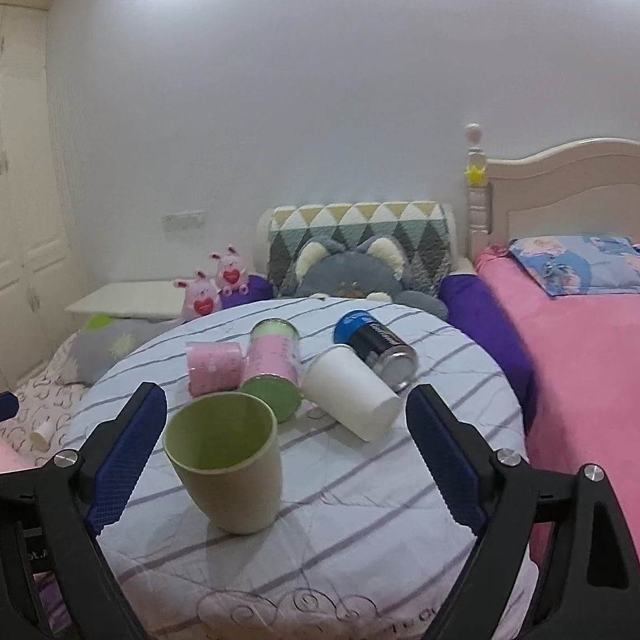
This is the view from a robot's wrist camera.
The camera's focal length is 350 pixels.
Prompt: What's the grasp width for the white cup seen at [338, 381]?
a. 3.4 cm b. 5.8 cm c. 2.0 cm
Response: b.

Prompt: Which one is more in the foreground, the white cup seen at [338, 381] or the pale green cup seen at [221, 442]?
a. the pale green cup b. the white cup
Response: a.

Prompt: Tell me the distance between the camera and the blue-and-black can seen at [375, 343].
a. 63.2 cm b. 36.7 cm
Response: b.

